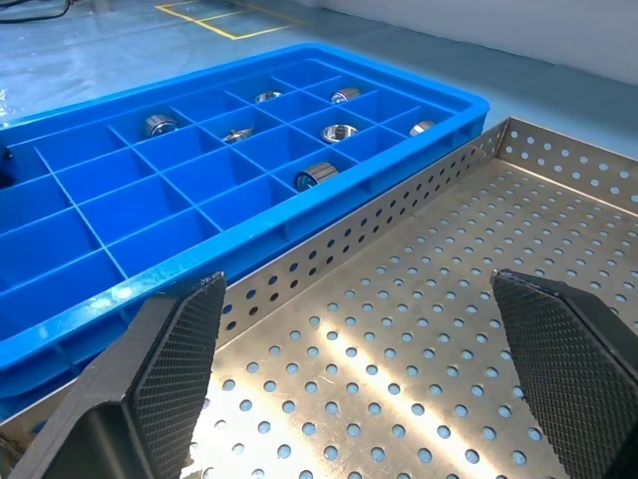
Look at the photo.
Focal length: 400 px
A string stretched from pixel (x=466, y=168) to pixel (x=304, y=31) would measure 64.7 centimetres.
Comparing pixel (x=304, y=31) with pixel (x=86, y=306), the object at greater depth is pixel (x=304, y=31).
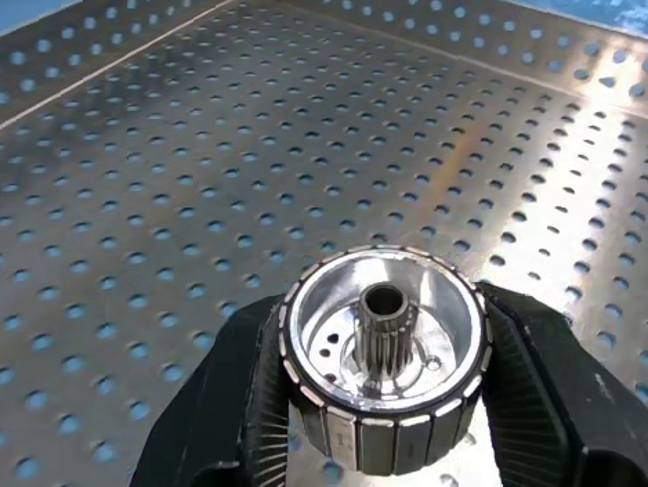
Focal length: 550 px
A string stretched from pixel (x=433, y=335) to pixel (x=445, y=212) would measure 15.8 centimetres.
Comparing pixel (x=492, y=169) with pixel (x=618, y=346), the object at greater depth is pixel (x=492, y=169).
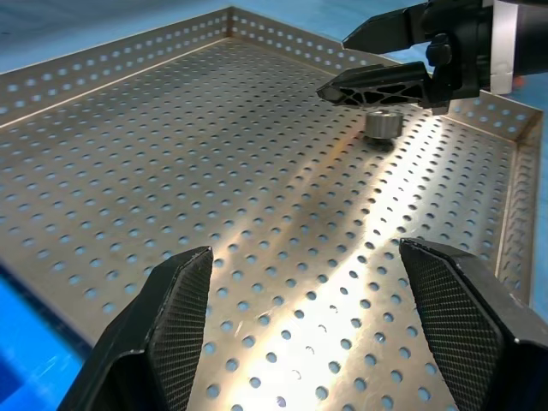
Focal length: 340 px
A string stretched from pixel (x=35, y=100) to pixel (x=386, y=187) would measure 35.3 centimetres.
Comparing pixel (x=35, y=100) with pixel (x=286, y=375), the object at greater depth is pixel (x=35, y=100).
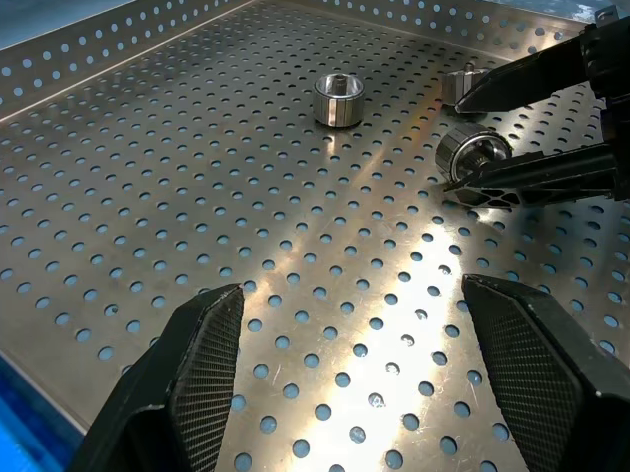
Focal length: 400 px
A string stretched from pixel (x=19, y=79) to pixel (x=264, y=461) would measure 31.0 centimetres.
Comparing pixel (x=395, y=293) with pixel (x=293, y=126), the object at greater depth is pixel (x=293, y=126).
